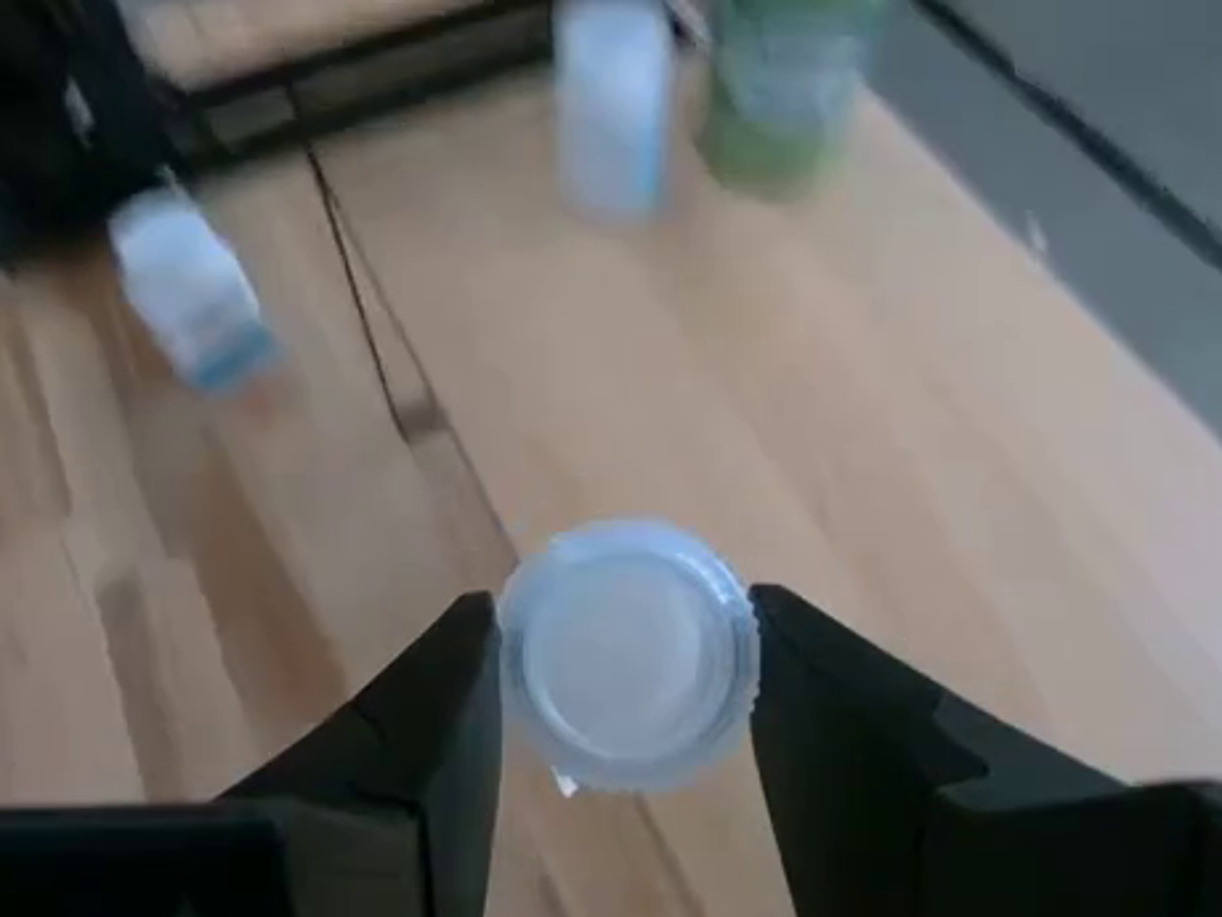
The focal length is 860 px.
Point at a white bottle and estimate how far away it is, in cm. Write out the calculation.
Pixel: (599, 102)
Edge pixels: (559, 110), (670, 110)
Apparent size = 670 - 559 = 111 px
Physical size ~ 3.4 cm
Depth = focal length * physical size / apparent size = 860 * 3.4 / 111 = 26.3 cm
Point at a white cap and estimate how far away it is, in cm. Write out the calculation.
Pixel: (628, 620)
Edge pixels: (629, 522), (629, 788)
Apparent size = 788 - 522 = 266 px
Physical size ~ 3.0 cm
Depth = focal length * physical size / apparent size = 860 * 3.0 / 266 = 9.7 cm
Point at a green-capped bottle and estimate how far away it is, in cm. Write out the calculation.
Pixel: (787, 43)
Edge pixels: (713, 85), (850, 101)
Apparent size = sqrt((850 - 713)**2 + (101 - 85)**2) = 138 px
Physical size ~ 4.1 cm
Depth = focal length * physical size / apparent size = 860 * 4.1 / 138 = 25.6 cm
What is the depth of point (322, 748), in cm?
6.6
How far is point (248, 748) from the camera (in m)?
0.34
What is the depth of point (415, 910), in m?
0.06
